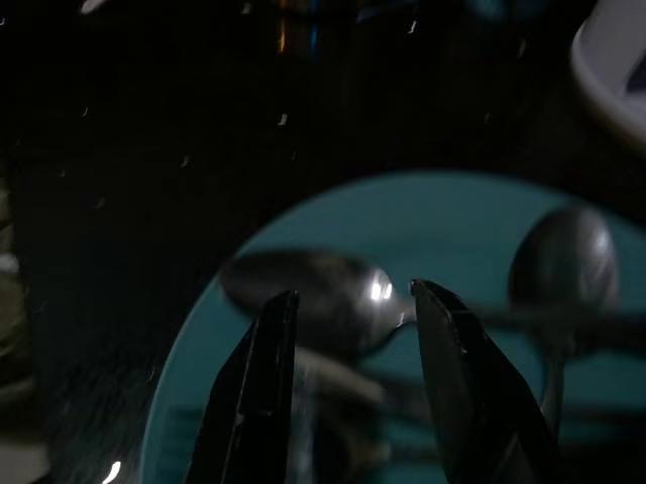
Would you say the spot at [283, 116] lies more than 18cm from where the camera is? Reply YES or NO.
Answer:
YES
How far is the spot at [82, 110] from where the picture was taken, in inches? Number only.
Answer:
10.0
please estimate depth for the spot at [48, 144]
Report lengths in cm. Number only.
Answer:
23.2
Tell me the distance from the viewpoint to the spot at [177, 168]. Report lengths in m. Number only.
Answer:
0.219
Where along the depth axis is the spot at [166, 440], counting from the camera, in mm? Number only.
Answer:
114
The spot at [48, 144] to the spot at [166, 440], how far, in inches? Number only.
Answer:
7.7
